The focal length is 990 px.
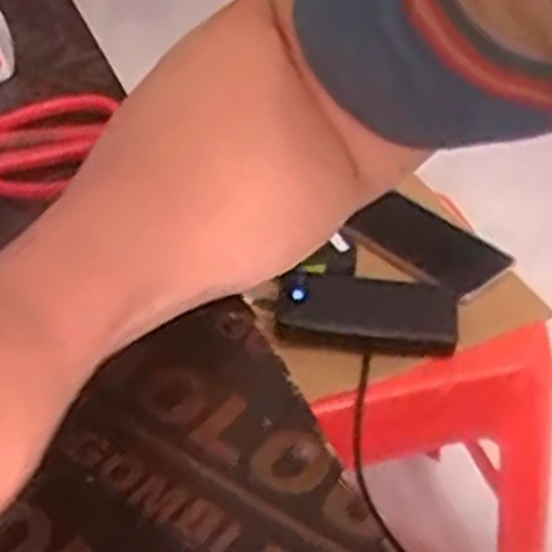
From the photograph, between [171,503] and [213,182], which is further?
[213,182]

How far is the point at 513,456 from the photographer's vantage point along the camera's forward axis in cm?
92.8

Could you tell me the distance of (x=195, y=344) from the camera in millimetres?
393

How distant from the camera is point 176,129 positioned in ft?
1.230

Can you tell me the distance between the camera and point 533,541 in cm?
98.4

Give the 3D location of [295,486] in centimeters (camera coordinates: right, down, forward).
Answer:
(0.7, 7.2, 33.4)

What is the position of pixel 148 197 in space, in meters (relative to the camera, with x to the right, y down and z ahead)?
(-0.044, -0.027, 0.342)

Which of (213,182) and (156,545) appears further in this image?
(213,182)

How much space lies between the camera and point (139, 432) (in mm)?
355

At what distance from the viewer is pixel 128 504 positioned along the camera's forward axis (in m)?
0.329

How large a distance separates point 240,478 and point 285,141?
137mm

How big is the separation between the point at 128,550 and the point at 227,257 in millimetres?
115

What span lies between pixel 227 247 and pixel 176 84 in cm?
8.4

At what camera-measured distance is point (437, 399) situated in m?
0.870

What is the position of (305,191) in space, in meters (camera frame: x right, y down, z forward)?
(0.012, -0.034, 0.416)

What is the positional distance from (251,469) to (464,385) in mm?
561

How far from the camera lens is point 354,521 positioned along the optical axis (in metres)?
0.323

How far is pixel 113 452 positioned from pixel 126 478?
13 millimetres

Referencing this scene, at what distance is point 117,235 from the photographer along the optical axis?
12.72 inches

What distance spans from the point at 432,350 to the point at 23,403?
66.3 cm
